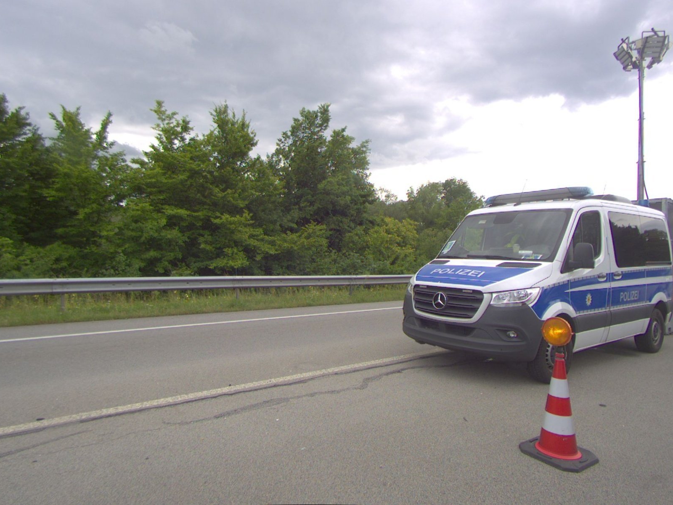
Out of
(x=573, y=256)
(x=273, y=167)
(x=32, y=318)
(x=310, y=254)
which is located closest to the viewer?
(x=573, y=256)

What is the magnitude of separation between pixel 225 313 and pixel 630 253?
24.7 ft

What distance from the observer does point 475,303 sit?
4.89 meters

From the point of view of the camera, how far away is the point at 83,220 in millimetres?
15253

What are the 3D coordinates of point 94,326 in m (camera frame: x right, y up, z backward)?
(-4.37, -1.28, -7.23)

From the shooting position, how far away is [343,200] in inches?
914

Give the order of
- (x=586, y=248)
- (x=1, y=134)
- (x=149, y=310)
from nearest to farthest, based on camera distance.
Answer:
(x=586, y=248) < (x=149, y=310) < (x=1, y=134)

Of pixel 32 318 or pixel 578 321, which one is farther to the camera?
pixel 32 318

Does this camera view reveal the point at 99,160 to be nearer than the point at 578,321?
No

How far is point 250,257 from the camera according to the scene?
1836cm

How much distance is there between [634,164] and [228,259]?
11674mm

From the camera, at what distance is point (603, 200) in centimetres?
624

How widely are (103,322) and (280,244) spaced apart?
8.96 metres

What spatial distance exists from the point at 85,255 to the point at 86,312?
8.70m

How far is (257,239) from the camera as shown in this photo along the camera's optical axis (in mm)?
16129

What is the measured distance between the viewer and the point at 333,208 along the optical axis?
23.8 metres

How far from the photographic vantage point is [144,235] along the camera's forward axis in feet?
46.1

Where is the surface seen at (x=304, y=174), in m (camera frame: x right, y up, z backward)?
(-1.73, 3.94, -21.76)

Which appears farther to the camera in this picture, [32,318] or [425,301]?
[32,318]

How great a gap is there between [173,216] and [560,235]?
44.4ft

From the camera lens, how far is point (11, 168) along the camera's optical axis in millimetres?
13517

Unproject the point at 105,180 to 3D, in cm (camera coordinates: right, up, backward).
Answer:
(-803, 240, -1398)

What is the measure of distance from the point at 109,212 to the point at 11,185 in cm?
307
